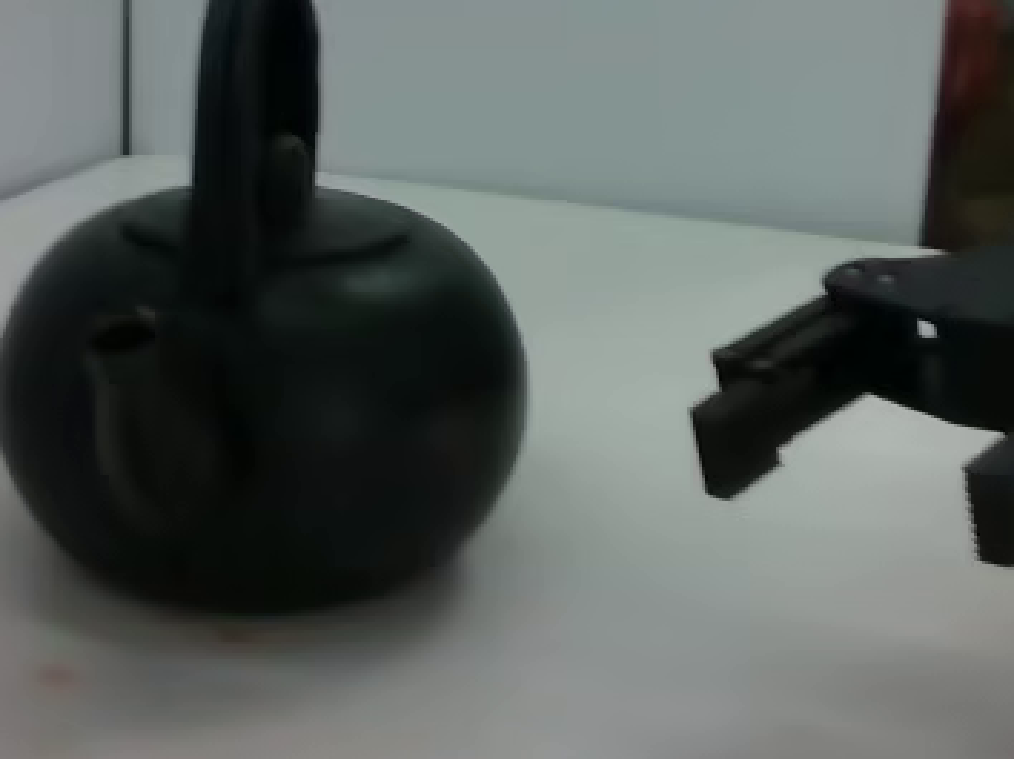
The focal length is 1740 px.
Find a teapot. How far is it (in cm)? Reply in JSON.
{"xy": [259, 370], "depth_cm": 38.8}
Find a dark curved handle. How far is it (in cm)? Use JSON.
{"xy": [259, 47], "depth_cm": 39.9}
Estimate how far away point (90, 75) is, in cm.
87.9
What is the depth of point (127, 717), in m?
0.374
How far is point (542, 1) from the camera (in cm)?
83.0
